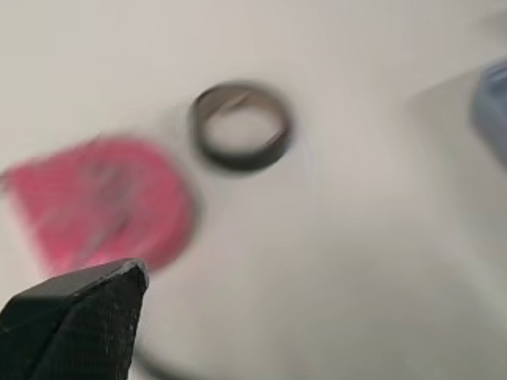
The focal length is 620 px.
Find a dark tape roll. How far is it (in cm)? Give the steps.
Location: (233, 97)
Endpoints: (192, 128), (292, 128)
Size in pixels = 292 - 192 = 100 px
Actual size ~ 4.2 cm
Depth = focal length * actual size / size in pixels = 620 * 4.2 / 100 = 26.0 cm
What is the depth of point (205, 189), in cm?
25.1
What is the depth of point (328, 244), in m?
0.242
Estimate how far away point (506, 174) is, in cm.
26.7
